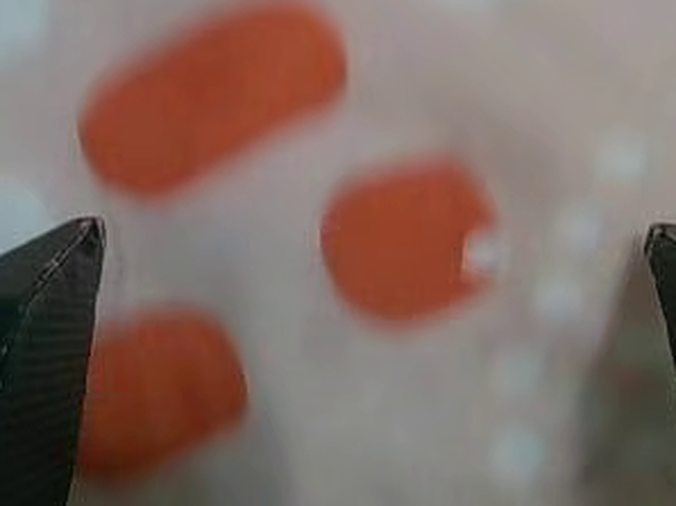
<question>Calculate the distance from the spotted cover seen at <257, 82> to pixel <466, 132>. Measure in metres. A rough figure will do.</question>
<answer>0.03 m</answer>
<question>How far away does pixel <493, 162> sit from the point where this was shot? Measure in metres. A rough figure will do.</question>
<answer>0.12 m</answer>
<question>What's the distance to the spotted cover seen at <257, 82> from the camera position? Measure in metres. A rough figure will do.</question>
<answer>0.12 m</answer>
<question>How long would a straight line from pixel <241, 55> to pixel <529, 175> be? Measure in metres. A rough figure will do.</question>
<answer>0.04 m</answer>
